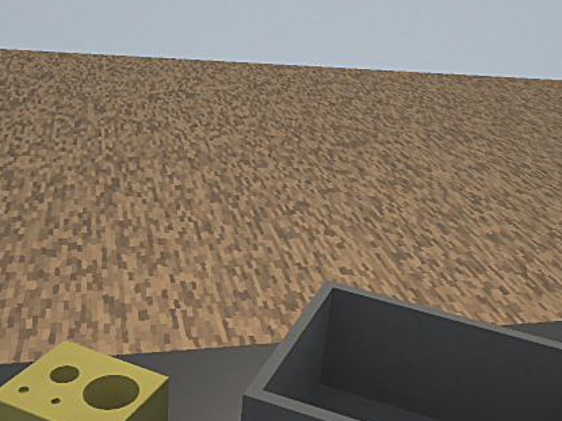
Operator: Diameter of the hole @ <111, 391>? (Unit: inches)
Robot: 1.2 inches.
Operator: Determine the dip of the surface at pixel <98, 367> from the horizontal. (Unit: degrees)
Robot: 0 deg.
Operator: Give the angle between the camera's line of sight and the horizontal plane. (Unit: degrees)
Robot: 24 deg.
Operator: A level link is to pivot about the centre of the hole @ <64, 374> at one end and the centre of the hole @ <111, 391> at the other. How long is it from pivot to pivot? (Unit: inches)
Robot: 1.3 inches.
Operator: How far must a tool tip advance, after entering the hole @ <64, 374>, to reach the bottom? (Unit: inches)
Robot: 0.4 inches.
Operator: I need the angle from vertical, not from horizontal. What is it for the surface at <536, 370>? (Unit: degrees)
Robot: 0 deg.
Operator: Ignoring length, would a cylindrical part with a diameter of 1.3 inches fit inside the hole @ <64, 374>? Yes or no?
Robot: No.
